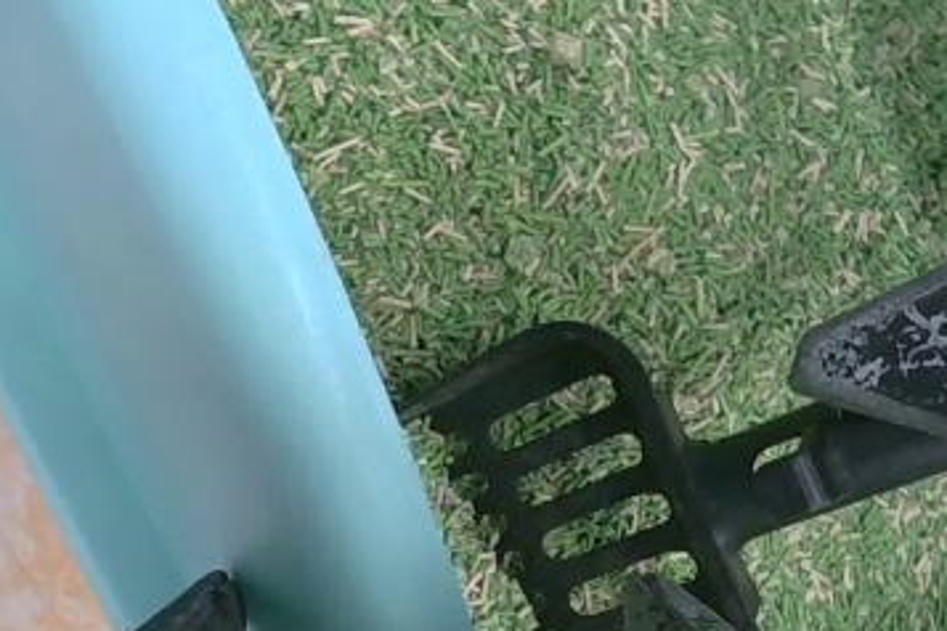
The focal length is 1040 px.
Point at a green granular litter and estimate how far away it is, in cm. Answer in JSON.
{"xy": [664, 88], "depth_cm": 28.0}
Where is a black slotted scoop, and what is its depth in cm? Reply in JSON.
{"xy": [722, 494], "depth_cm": 23.0}
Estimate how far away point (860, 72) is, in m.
0.307
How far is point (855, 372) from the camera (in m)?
0.202
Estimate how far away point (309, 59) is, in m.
0.262
